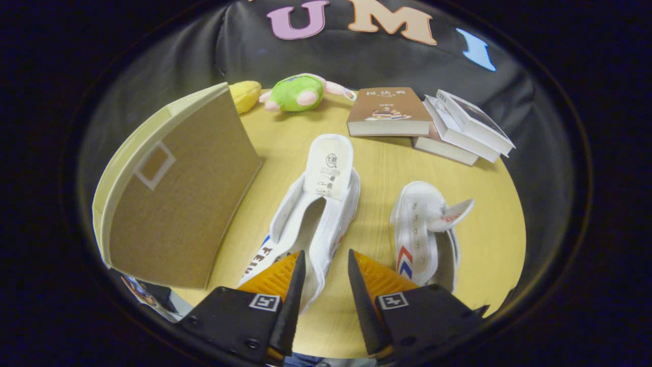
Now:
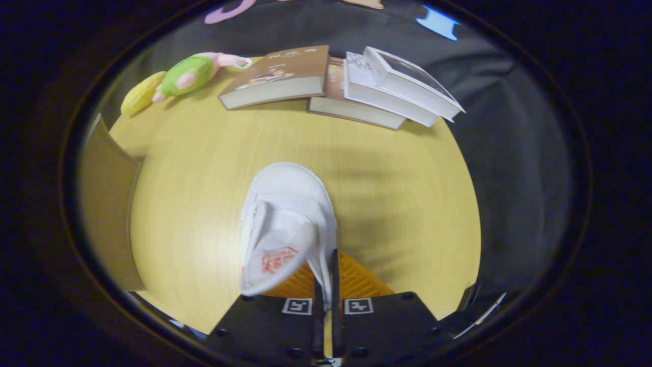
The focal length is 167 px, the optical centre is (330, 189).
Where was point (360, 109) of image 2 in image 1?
[450, 149]
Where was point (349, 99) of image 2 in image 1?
[444, 140]
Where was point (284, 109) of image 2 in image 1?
[397, 143]
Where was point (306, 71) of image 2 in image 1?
[418, 115]
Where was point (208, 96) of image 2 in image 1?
[323, 119]
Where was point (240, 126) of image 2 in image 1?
[366, 151]
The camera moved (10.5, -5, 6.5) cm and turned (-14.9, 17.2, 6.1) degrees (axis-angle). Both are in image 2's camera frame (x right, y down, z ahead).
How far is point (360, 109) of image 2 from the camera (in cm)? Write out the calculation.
Match in image 1: (450, 149)
Lens distortion: too large to triangulate
Depth by eye ~ 24.3 cm
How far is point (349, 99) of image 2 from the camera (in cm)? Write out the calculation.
Match in image 1: (444, 140)
Lens distortion: too large to triangulate
Depth by eye ~ 22.3 cm
